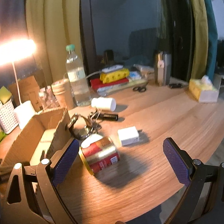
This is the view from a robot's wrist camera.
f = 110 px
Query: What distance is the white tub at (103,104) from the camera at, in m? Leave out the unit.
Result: 0.348
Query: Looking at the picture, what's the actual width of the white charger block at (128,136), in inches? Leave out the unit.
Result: 1.8
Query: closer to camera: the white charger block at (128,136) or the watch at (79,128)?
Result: white charger block
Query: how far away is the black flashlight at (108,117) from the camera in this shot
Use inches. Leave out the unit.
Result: 12.5
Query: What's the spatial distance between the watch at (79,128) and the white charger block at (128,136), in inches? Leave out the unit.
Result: 6.2
